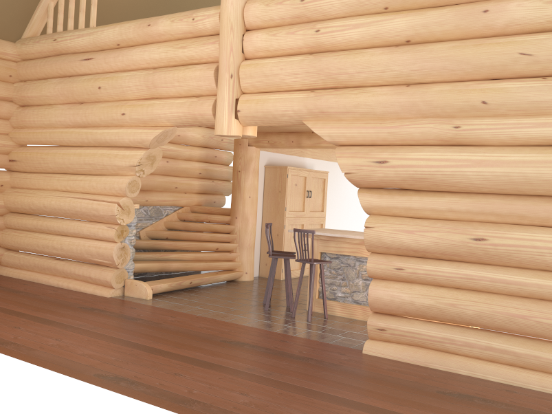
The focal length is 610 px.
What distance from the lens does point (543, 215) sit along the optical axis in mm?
6354

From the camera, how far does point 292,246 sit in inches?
523

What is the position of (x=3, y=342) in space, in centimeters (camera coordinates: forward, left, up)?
(669, 302, -150)

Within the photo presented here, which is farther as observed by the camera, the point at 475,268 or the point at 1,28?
the point at 1,28

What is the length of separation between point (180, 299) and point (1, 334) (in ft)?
11.0

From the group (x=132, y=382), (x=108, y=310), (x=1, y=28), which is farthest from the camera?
(x=1, y=28)

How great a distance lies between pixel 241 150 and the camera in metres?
12.4

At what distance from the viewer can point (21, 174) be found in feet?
37.3

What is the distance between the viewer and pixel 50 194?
10.6m

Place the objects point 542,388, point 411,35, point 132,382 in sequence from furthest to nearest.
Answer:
point 411,35
point 542,388
point 132,382

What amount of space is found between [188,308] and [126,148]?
9.19 feet

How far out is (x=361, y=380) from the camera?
243 inches

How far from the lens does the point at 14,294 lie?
950 cm

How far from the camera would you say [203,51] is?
349 inches

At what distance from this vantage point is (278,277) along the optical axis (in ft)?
42.6

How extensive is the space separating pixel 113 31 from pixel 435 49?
546 cm

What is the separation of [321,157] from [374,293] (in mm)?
8335

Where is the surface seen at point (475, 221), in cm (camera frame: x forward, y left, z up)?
(680, -220, -15)

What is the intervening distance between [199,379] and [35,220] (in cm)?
637

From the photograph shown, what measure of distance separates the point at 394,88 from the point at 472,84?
2.97 ft

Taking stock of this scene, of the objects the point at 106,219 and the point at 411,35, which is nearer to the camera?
the point at 411,35

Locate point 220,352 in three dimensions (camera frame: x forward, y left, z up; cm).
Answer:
(687, 63, -164)

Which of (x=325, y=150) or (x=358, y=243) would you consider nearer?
(x=358, y=243)
